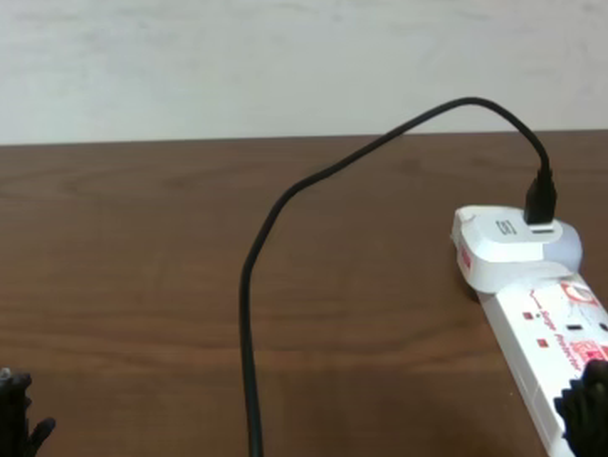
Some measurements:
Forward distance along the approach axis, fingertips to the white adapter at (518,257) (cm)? 21.5 cm along the approach axis.
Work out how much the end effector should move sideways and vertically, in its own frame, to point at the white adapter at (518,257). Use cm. Shift 13.6 cm right and 8.4 cm down.
